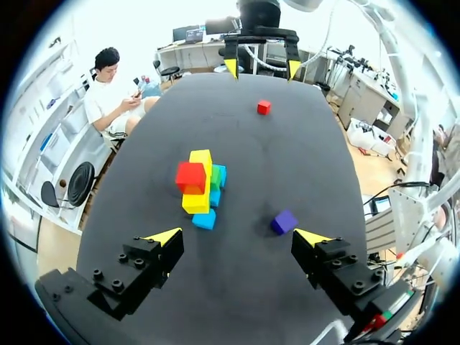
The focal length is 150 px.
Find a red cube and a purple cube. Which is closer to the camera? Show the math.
Red cube: at (190, 177), depth ≈ 17.2 cm
Purple cube: at (284, 222), depth ≈ 23.0 cm
Comparison: 17.2 < 23.0
Answer: red cube
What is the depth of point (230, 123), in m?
0.401
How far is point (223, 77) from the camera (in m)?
0.586
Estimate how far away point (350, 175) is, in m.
0.314
